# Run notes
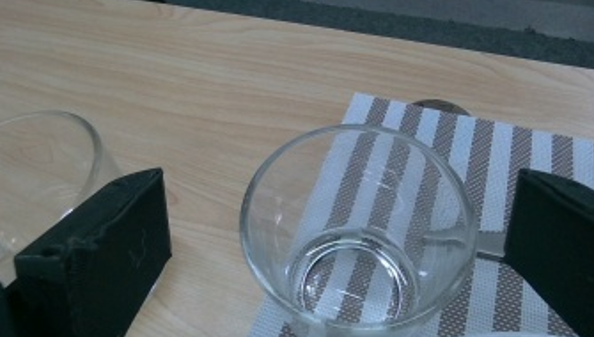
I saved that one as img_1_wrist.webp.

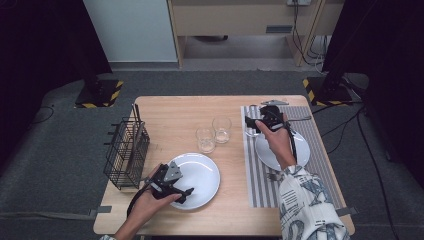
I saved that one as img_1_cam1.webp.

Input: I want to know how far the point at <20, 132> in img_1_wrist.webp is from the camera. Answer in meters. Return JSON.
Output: {"answer_m": 0.17}
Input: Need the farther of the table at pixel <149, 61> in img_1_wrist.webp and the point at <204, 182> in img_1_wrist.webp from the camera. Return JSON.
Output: {"answer": "table at pixel <149, 61> in img_1_wrist.webp"}
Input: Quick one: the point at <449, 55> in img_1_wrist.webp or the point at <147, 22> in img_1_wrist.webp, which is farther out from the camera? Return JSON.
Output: {"answer": "point at <147, 22> in img_1_wrist.webp"}
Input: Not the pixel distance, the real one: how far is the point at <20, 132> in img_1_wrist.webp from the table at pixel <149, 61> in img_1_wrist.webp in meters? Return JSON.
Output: {"answer_m": 0.17}
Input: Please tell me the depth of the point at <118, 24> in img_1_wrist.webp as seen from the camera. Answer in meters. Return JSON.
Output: {"answer_m": 0.36}
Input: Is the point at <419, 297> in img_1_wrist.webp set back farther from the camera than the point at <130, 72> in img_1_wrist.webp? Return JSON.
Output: {"answer": false}
